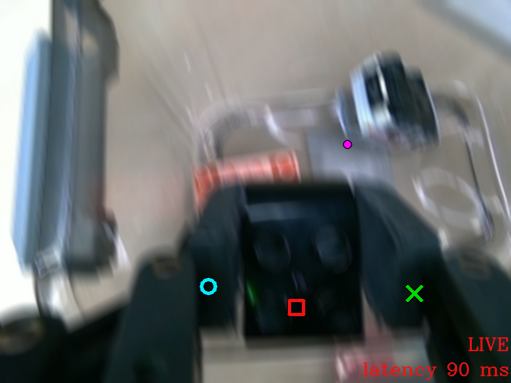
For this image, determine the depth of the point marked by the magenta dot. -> approx. 229 mm
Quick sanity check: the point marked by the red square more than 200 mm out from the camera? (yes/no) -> no
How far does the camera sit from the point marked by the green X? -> approx. 74 mm
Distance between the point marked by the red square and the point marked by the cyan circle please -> approx. 27 mm
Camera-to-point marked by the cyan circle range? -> approx. 76 mm
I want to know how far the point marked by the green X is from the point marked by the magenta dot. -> approx. 166 mm
